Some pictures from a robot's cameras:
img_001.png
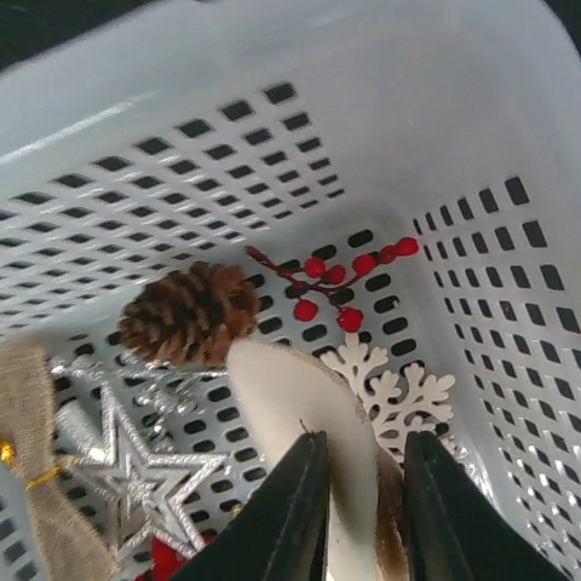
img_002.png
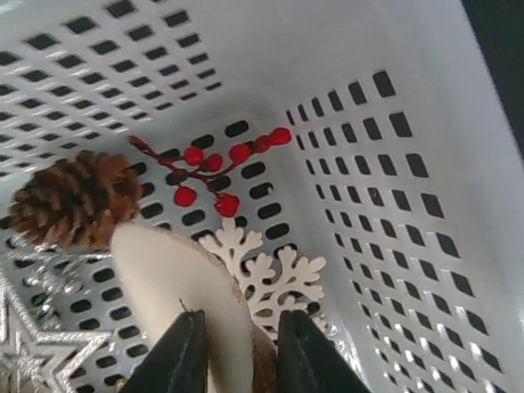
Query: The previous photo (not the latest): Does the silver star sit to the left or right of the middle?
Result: Left
